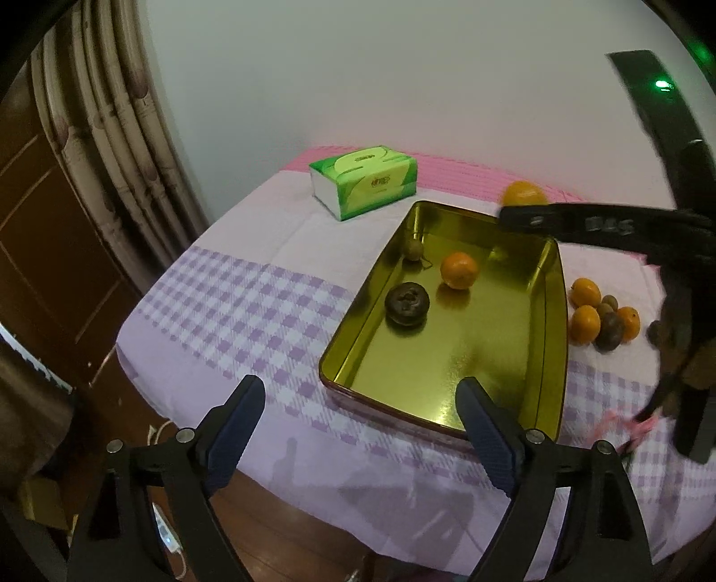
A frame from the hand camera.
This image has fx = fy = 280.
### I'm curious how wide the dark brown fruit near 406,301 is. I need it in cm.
About 4.0 centimeters

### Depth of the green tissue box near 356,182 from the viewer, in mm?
About 334 millimeters

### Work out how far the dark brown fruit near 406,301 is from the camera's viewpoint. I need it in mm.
About 240 millimeters

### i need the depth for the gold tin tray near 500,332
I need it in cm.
About 23.8 centimeters

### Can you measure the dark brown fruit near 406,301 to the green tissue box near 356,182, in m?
About 0.186 meters

